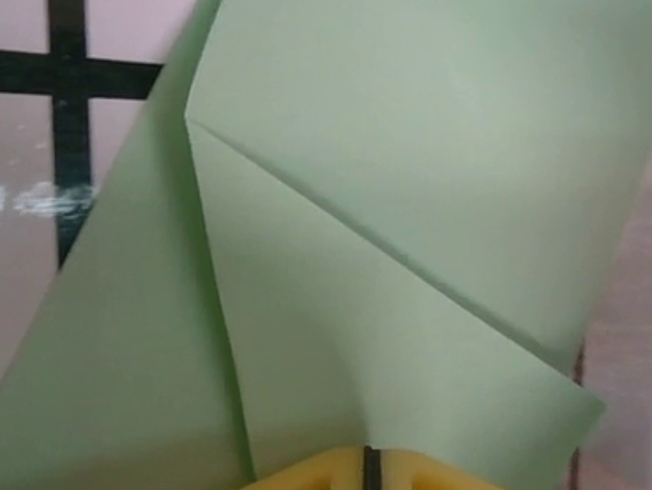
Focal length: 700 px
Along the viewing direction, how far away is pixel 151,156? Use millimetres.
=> 76 millimetres.
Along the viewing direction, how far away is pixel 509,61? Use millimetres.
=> 116 millimetres.
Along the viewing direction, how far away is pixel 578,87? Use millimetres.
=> 131 millimetres.
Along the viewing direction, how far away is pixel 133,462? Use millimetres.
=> 79 millimetres.
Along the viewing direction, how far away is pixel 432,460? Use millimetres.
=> 85 millimetres.
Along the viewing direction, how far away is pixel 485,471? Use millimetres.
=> 117 millimetres.
